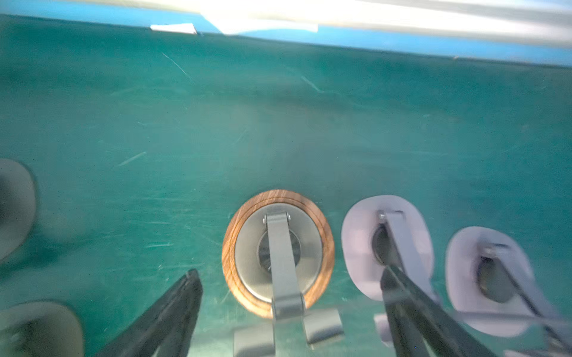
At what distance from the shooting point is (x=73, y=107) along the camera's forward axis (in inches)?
7.36

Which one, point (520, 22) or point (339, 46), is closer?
point (520, 22)

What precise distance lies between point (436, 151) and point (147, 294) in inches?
11.30

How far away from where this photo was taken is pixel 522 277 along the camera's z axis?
160 mm

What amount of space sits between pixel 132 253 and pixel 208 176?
0.082 metres

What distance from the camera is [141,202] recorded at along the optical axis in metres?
0.173

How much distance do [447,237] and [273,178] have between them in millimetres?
170

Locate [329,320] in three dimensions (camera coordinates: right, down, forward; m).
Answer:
(0.027, 0.094, 0.128)

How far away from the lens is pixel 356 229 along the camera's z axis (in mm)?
181

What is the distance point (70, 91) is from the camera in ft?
0.624

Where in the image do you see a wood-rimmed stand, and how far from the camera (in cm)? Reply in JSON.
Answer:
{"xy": [278, 195], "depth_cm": 17.7}

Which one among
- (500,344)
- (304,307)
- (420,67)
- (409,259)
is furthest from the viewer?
(420,67)

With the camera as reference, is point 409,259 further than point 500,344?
No

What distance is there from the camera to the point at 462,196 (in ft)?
0.646

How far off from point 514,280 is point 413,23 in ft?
0.674

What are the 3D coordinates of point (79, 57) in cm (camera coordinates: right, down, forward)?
(-20.7, -9.9, 19.9)

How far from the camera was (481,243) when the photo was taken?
18.7 cm

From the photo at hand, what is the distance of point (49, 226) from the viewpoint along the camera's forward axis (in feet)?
0.534
